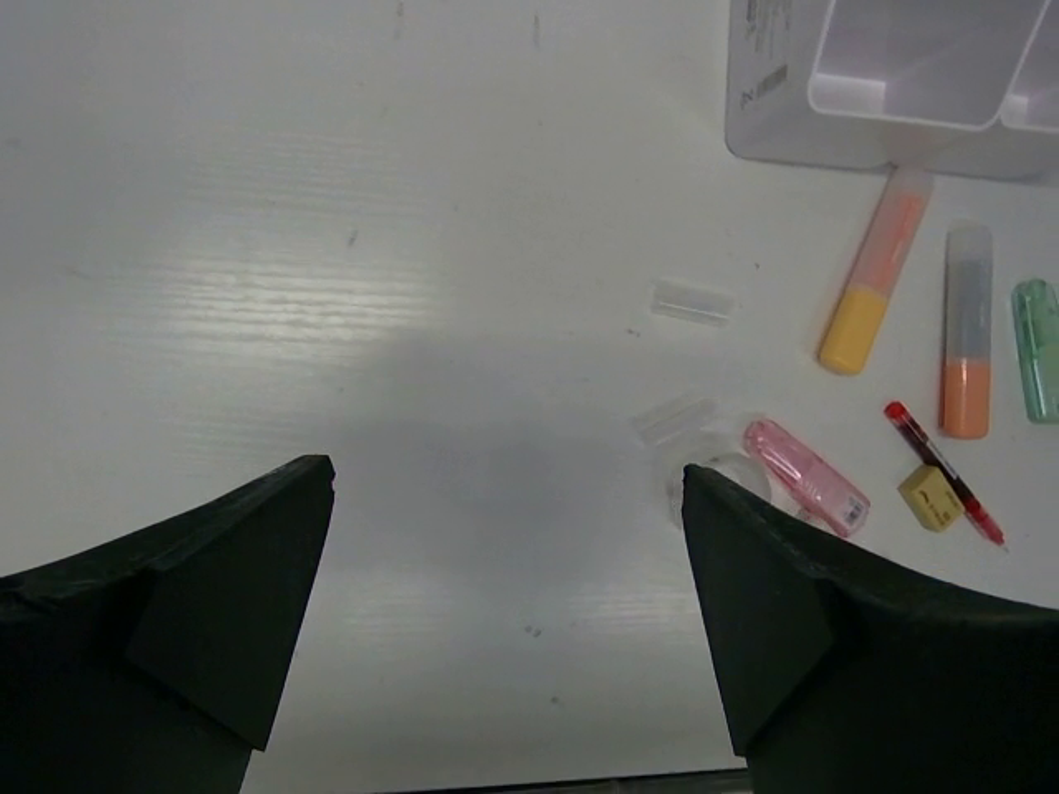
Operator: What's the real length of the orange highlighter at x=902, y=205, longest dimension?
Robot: roughly 11.7 cm
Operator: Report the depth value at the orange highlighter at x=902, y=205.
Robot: roughly 34.0 cm
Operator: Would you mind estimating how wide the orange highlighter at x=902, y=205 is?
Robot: roughly 2.3 cm
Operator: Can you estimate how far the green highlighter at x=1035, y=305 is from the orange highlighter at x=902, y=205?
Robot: roughly 10.7 cm
